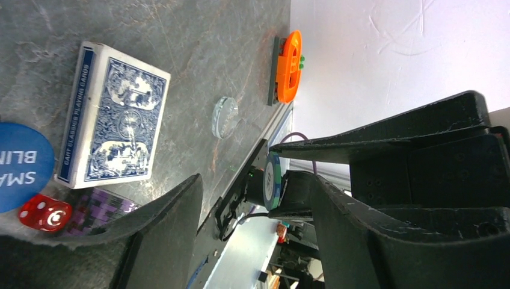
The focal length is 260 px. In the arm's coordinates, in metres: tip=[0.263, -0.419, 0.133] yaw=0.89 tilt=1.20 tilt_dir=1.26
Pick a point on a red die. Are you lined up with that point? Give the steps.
Red die: at (45, 213)
Spot straight below the gripper: (122, 144)
Gap right in the image: about -0.057 m
Gap up in the image: about -0.015 m
Image right, in the arm's axes = (cos(yaw), sin(yaw)) = (cos(0.89), sin(0.89)) = (0.629, 0.777)
Image up, in the arm's axes = (-sin(yaw), cos(yaw)) = (-0.777, 0.629)
Move = gap right * image right + gap up * image up = -0.057 * (0.629, 0.777) + (-0.015) * (-0.777, 0.629) = (-0.024, -0.054) m
Target = tip + move = (0.263, -0.419) + (-0.024, -0.054) = (0.239, -0.473) m
Distance to move = sqrt((-0.024)^2 + (-0.054)^2) = 0.059 m
Lined up (within 0.02 m)? 0.059 >= 0.02, so no
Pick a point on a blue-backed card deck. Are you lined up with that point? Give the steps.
Blue-backed card deck: at (121, 85)
Spot straight below the gripper: (122, 144)
Gap right in the image: about 0.011 m
Gap up in the image: about 0.039 m
Image right, in the arm's axes = (cos(yaw), sin(yaw)) = (cos(0.89), sin(0.89)) = (0.629, 0.777)
Image up, in the arm's axes = (-sin(yaw), cos(yaw)) = (-0.777, 0.629)
Move = gap right * image right + gap up * image up = 0.011 * (0.629, 0.777) + 0.039 * (-0.777, 0.629) = (-0.023, 0.033) m
Target = tip + move = (0.263, -0.419) + (-0.023, 0.033) = (0.240, -0.386) m
Distance to move = sqrt((-0.023)^2 + 0.033^2) = 0.040 m
Lined up (within 0.02 m)? 0.040 >= 0.02, so no
